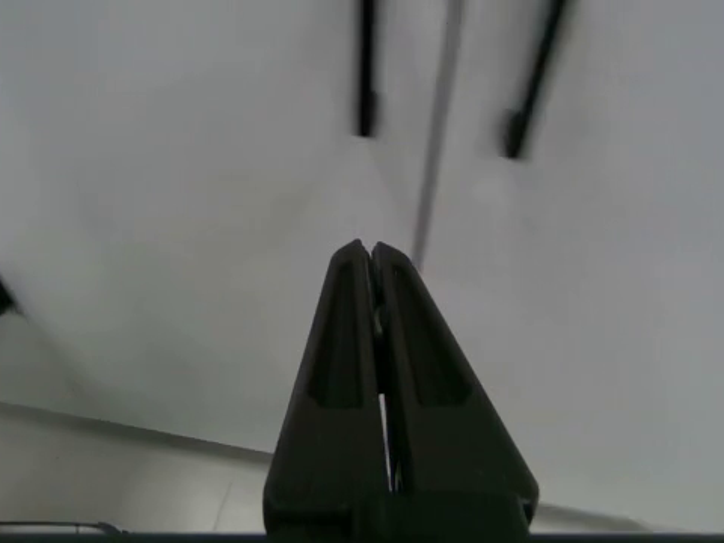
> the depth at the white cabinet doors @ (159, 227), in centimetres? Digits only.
37.6
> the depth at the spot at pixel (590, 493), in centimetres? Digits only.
64.3
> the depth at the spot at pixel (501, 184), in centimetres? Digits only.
31.8
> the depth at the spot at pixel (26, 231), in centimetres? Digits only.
40.3
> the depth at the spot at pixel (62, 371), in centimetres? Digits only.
57.2
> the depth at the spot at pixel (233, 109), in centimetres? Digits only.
29.6
